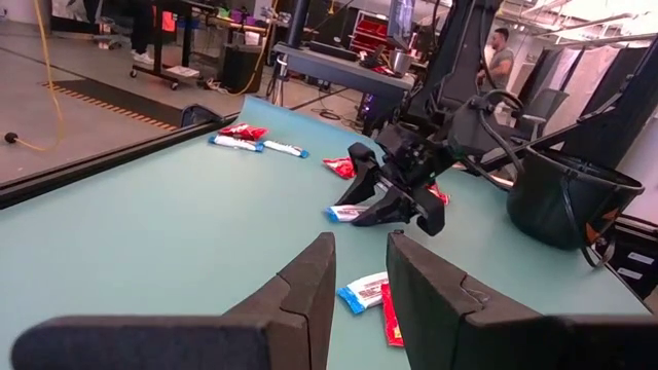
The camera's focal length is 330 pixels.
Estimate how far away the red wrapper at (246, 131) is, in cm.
66.0
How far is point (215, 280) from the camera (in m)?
0.307
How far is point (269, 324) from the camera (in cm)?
3.6
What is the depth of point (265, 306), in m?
0.061
